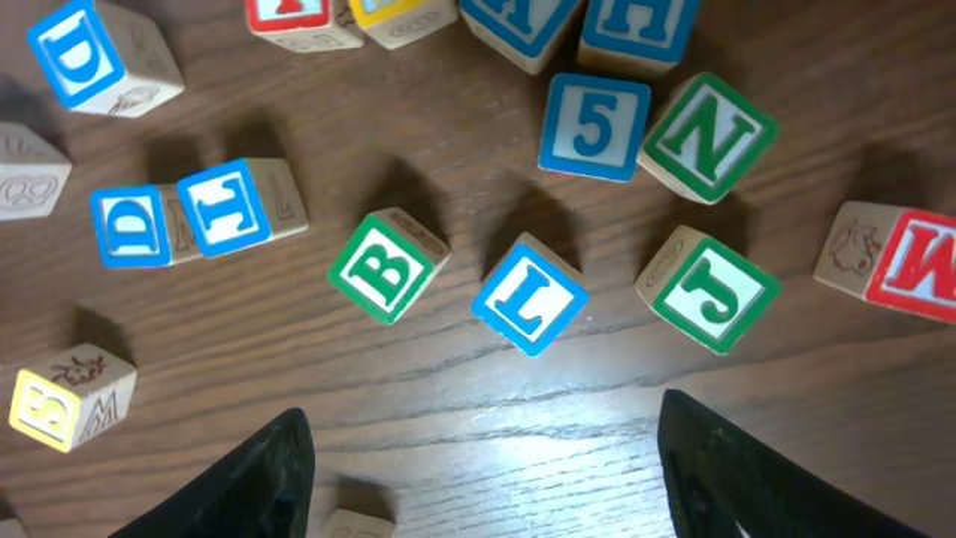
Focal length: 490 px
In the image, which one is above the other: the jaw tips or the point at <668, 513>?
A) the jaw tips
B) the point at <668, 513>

A) the jaw tips

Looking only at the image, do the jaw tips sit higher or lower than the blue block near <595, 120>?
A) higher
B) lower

B) lower

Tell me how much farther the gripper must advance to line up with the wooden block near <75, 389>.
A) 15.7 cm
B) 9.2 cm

B) 9.2 cm

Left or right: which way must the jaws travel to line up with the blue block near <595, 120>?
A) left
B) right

B) right

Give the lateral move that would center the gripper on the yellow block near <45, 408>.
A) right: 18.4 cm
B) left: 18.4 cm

B) left: 18.4 cm

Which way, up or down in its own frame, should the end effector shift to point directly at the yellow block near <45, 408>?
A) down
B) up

A) down

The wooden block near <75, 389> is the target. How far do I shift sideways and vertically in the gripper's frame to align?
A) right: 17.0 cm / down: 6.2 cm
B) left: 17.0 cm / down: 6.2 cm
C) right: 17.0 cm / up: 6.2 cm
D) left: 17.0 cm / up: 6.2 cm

B) left: 17.0 cm / down: 6.2 cm

